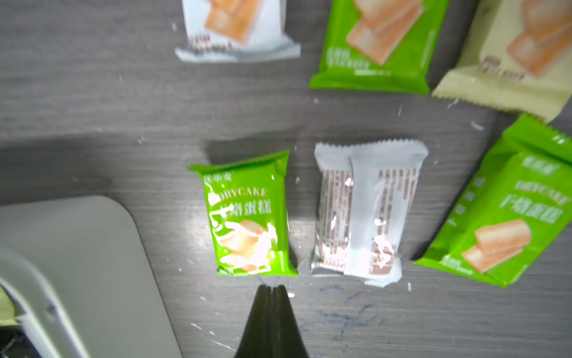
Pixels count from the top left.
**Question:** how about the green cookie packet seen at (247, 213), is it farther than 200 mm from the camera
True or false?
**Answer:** false

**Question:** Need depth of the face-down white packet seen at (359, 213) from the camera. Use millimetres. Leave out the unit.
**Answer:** 105

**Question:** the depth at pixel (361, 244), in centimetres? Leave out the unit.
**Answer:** 11.0

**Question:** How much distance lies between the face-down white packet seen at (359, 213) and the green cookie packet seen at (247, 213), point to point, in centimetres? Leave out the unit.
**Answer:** 5.9

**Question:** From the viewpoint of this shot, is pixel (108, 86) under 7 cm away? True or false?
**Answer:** false

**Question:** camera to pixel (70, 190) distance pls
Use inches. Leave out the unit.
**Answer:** 5.1

